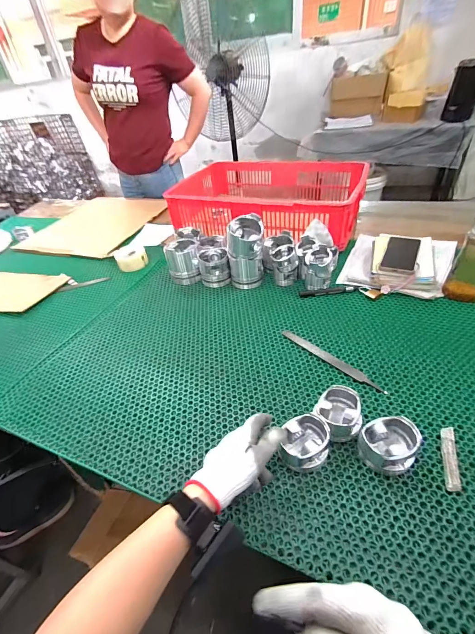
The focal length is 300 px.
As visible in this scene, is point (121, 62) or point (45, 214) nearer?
point (121, 62)

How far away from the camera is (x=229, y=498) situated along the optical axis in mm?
334

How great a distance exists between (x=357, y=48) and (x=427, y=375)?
252.1 centimetres

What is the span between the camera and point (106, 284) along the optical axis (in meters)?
0.931

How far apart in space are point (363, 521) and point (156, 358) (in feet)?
1.558

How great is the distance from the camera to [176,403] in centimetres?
54.5

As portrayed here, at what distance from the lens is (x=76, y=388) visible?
0.600m

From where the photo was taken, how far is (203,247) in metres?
0.908

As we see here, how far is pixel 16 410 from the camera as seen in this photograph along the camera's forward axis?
22.28 inches

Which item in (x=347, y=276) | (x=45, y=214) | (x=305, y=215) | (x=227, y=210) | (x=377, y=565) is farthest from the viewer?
(x=45, y=214)

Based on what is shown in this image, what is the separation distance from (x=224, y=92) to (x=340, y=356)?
2.022 meters

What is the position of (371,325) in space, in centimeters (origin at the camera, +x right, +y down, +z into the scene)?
(29.5, 2.4, 66.5)

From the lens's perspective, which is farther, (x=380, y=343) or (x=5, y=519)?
(x=5, y=519)

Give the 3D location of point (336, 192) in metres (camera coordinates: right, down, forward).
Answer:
(0.753, -0.921, 2.417)

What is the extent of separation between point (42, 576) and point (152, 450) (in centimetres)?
92.0

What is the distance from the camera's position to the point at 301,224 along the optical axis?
0.906 meters

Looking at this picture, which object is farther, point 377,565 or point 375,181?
point 375,181

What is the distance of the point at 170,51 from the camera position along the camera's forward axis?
1274 millimetres

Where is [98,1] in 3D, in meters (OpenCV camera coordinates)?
(-0.469, -1.046, 1.144)

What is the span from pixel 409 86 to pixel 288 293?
2244 mm

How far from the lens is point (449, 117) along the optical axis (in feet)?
6.514

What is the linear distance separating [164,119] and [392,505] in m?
1.545

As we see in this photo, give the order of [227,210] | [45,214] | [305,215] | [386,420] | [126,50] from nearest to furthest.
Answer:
[386,420], [305,215], [227,210], [126,50], [45,214]
